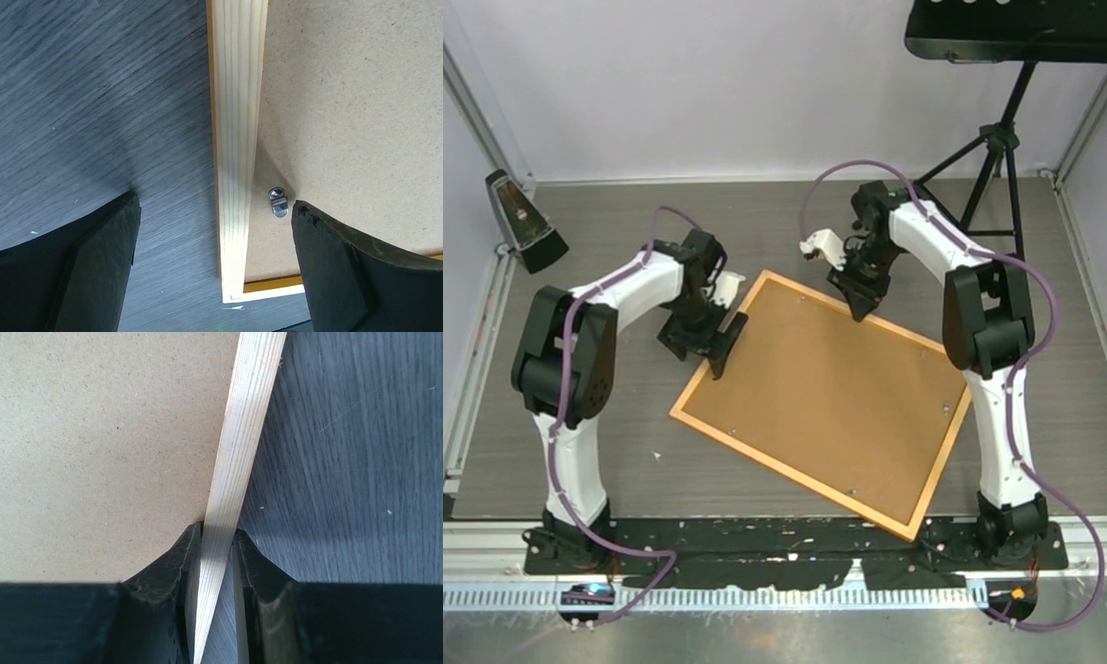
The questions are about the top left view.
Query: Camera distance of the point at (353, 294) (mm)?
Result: 80 mm
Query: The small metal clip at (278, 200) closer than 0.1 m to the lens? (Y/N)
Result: N
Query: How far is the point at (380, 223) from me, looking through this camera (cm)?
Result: 18.6 cm
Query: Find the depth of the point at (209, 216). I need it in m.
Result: 0.170 m
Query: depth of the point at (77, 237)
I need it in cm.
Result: 9.0 cm
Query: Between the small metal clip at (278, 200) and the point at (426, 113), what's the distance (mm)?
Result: 77 mm
